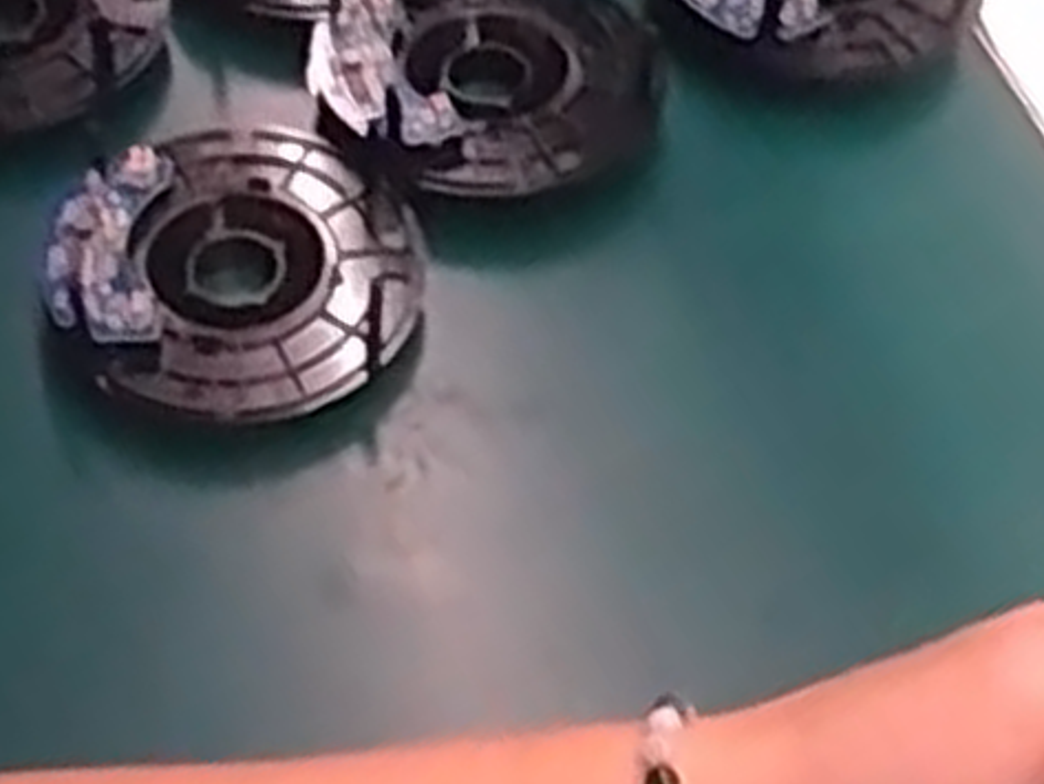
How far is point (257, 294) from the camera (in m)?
0.47
